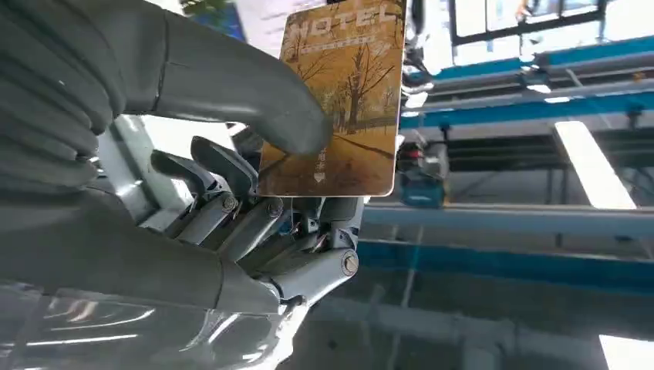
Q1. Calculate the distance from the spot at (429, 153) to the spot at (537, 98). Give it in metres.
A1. 2.53

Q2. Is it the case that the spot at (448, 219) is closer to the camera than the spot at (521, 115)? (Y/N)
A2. Y

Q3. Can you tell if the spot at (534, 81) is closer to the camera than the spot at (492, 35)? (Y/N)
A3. Y

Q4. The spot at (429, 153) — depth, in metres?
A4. 2.11

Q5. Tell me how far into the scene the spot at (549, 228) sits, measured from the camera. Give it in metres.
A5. 2.05

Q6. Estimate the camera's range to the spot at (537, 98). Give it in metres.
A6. 3.76

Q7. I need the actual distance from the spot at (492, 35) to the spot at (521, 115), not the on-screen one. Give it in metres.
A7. 3.79

